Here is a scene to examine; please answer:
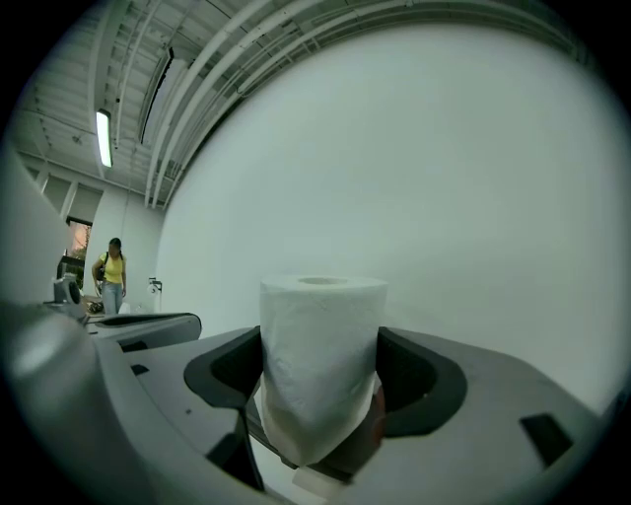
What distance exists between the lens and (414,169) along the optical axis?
16.7 cm

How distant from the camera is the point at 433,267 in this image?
0.460ft

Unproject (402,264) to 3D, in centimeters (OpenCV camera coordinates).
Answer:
(9.9, 1.4, 15.8)

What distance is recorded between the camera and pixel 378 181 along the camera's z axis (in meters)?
0.19

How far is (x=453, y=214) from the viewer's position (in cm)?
13.7

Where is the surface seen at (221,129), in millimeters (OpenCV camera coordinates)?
(-833, -1077, 940)

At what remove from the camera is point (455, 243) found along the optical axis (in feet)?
0.43

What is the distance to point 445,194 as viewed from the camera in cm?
14.4

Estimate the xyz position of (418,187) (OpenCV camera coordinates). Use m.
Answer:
(0.131, -0.084, 0.162)

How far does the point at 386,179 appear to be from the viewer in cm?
18.5

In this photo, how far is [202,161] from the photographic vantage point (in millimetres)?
944

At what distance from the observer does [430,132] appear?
15.8 centimetres
